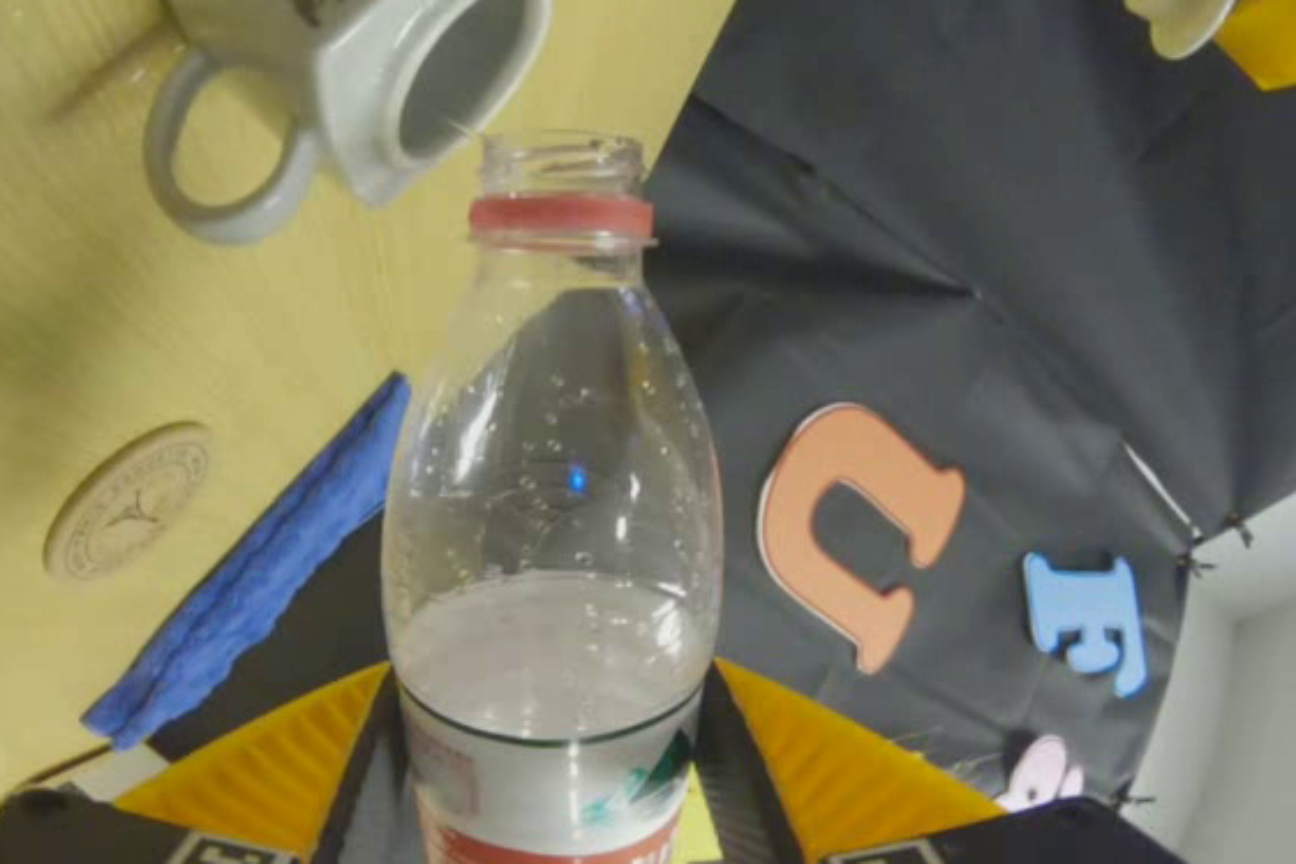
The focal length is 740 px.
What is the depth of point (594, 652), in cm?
10.8
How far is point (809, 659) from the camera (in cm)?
69.1
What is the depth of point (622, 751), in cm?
10.8
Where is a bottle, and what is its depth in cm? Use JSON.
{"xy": [553, 500], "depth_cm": 11.0}
